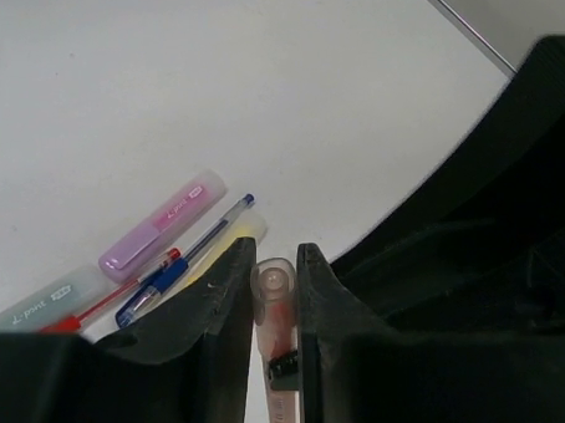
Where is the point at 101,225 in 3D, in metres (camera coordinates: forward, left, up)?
(0.361, 0.133, -0.010)

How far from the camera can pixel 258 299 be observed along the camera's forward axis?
132 mm

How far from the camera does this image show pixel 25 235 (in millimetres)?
340

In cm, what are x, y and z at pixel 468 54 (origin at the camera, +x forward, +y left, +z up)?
(63.4, -24.8, 21.0)

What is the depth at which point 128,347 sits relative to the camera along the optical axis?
7.1 cm

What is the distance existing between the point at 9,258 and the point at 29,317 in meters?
0.051

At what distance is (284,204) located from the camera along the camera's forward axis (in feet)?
1.381

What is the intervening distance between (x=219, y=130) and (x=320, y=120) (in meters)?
0.107

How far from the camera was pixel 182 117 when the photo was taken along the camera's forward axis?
0.432 m

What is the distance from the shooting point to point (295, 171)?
0.443 meters

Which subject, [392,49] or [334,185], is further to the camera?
[392,49]

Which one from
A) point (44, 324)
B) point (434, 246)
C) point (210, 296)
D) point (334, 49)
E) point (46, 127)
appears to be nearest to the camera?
point (210, 296)

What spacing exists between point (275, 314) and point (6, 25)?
41.8 cm

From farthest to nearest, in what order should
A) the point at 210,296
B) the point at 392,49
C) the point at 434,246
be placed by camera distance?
the point at 392,49 > the point at 434,246 > the point at 210,296

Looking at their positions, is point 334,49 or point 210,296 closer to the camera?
point 210,296

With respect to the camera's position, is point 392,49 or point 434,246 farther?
point 392,49

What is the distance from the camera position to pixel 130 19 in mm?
470

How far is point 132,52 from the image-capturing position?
0.450 meters

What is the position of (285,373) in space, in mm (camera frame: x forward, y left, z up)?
(139, -1, -46)

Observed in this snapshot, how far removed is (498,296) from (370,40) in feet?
1.704

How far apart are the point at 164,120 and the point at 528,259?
0.364 metres

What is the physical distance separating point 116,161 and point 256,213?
0.395ft

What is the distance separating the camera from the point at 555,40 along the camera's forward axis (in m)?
0.114
